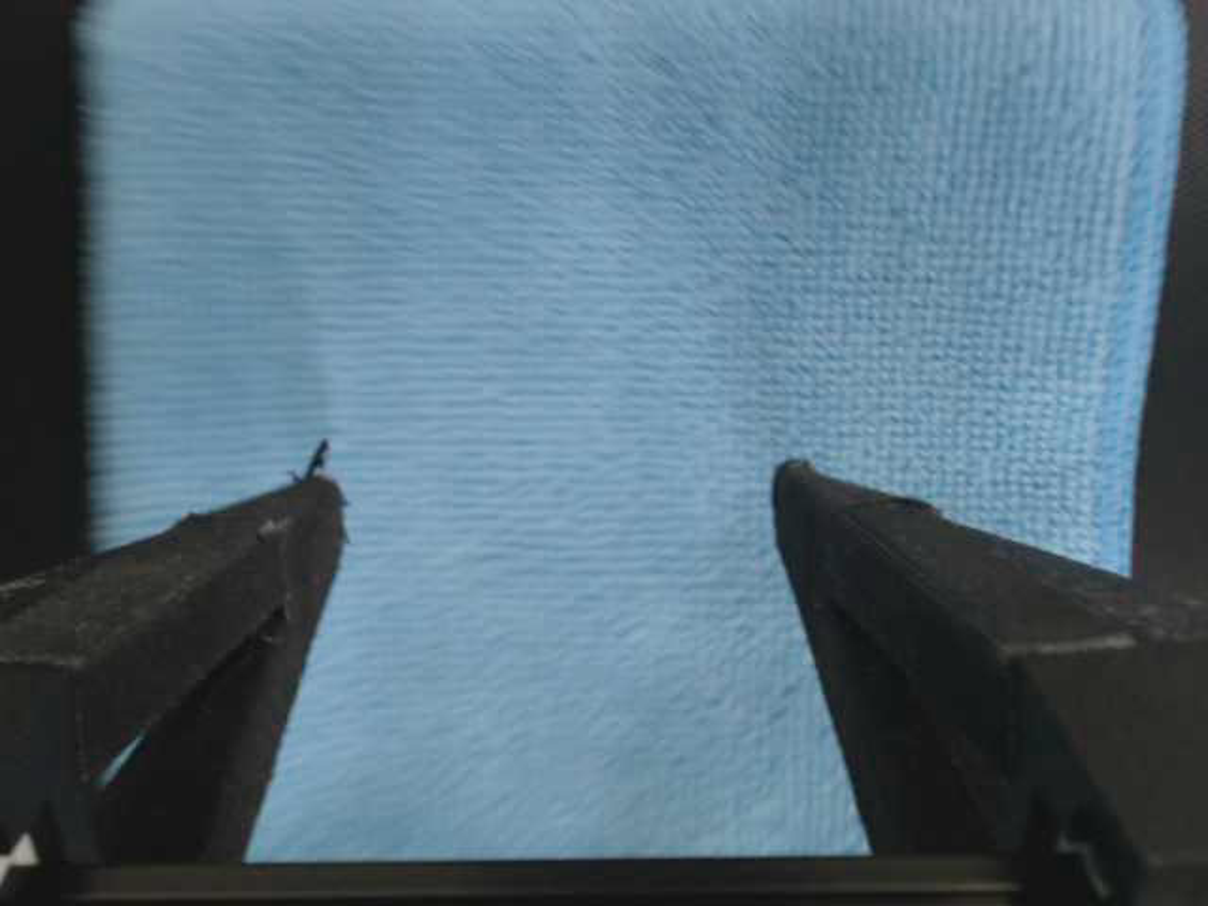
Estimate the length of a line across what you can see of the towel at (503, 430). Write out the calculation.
True size ≈ 16.0 cm
Edge pixels: (99, 430), (1137, 430)
Size in pixels = 1137 - 99 = 1038 px
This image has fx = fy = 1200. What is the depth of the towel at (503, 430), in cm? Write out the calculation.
Distance from the camera = focal length · true size / size in pixels = 1200 · 16.0 / 1038 = 18.5 cm
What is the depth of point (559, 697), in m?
0.191
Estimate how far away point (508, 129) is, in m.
0.178
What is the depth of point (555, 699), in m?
0.191
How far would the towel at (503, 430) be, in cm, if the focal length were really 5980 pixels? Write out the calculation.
Distance from the camera = focal length · true size / size in pixels = 5980 · 16.0 / 1038 = 92.2 cm
